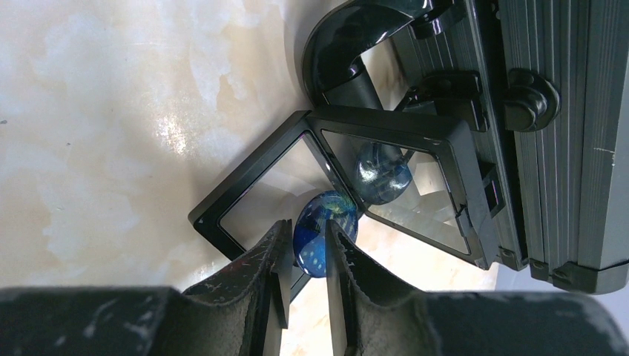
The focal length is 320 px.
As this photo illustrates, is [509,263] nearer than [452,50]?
No

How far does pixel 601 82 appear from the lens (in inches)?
4.52

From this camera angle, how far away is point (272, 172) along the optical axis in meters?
0.148

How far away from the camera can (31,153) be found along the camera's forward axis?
0.312 ft

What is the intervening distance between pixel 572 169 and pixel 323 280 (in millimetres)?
138

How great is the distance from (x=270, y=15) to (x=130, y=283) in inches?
4.71

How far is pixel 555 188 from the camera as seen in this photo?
163 millimetres

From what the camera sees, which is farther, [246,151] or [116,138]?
[246,151]

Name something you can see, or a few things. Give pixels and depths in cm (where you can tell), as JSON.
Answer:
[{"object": "brooch", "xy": [324, 217]}, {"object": "dark hard case", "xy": [564, 148], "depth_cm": 14.3}]

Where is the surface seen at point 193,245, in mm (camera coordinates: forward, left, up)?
(134, 50, -27)

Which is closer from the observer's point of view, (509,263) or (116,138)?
(116,138)

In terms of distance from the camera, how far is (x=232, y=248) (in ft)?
0.447

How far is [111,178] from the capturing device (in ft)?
0.359

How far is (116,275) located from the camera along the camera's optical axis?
4.63 inches

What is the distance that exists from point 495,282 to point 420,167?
33.6cm

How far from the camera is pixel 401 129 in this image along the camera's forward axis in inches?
3.93

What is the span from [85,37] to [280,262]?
0.094m

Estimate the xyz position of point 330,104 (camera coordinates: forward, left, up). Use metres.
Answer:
(0.140, -0.007, 0.033)
